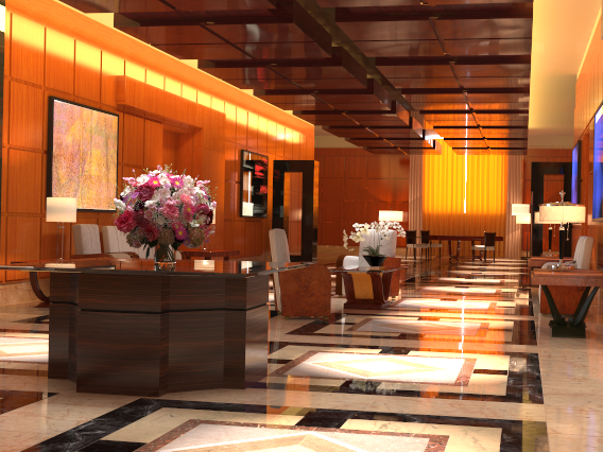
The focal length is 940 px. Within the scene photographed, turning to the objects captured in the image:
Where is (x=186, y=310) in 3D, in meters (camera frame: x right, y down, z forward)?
(-0.70, 0.51, 5.73)

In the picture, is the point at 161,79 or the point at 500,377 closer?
the point at 500,377

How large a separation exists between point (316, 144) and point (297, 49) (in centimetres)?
2154

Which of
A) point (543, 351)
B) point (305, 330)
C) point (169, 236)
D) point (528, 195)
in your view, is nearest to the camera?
point (169, 236)

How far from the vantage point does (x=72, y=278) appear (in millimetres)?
6042

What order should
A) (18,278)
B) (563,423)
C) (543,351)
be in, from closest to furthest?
(563,423)
(543,351)
(18,278)

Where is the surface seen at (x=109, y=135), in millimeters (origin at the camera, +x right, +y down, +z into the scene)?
(-2764, -1312, 13710)

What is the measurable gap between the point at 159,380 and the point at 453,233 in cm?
2761

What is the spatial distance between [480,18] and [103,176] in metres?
6.06

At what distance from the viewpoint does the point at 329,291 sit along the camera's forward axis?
1003 centimetres

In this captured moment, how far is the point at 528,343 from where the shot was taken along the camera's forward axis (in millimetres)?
8342

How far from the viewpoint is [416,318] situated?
10.4 metres

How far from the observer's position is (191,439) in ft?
14.7

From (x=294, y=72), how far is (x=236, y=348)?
8.78 meters

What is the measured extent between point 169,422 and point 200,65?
9.70 metres

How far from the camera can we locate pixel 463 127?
2155 cm

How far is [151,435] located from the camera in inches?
179

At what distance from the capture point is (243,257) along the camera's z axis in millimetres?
20545

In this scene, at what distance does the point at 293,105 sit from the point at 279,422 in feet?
44.5

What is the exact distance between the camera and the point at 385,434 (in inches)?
182

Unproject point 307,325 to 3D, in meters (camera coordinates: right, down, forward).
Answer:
(0.06, 1.00, 9.53)

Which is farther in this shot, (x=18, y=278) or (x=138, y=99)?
(x=138, y=99)

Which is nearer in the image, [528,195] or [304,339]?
[304,339]
